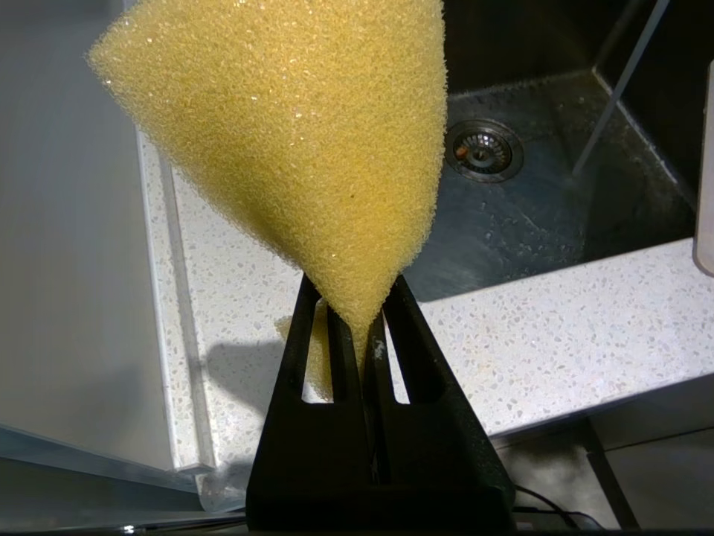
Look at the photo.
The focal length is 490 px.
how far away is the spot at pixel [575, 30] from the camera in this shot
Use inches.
28.9
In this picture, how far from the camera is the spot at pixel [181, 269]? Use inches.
13.1
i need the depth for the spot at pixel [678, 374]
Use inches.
13.8
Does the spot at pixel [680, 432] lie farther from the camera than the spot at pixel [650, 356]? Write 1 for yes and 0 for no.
1
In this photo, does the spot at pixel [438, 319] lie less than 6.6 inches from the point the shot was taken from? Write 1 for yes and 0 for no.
0
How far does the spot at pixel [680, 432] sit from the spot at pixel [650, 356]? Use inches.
26.2
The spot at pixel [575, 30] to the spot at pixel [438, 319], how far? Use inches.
23.6
